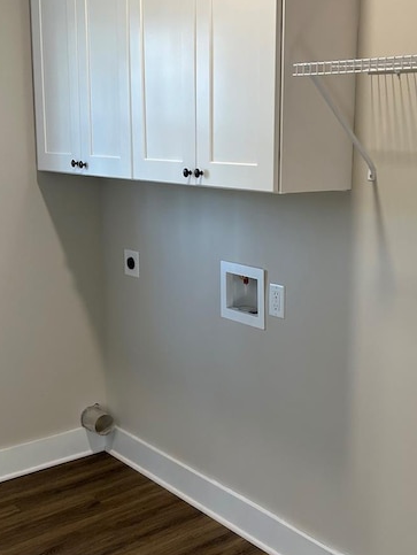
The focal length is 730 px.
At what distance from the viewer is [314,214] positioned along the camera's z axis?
2.38m

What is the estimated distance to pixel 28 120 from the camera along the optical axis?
323 centimetres

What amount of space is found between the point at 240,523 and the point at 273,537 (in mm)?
191

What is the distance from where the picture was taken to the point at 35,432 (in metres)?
3.48

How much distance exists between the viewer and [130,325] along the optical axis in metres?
3.43

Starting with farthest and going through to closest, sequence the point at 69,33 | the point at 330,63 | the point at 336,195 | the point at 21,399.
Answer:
1. the point at 21,399
2. the point at 69,33
3. the point at 336,195
4. the point at 330,63

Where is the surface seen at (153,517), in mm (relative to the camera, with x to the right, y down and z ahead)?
(-220, 969, 2999)

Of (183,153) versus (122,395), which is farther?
(122,395)

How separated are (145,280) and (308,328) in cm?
104

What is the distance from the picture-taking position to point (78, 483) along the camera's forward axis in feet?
10.9

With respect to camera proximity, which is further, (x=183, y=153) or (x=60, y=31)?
(x=60, y=31)

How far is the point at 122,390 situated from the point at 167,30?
1.80 meters

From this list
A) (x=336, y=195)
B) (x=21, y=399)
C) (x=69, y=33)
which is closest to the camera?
(x=336, y=195)

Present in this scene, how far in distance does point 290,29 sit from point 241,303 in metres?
1.11

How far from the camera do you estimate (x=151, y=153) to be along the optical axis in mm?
2542

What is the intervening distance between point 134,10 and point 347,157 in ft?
3.04

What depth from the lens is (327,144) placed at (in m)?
2.14

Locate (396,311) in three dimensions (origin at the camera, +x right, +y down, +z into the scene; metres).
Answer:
(0.56, 0.10, 2.15)

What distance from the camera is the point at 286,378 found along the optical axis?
2574 mm

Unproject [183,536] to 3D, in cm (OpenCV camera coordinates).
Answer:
(-9, 100, 285)

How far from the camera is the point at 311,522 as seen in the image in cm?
256

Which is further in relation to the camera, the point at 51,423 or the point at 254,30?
the point at 51,423

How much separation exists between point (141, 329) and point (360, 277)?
136 cm
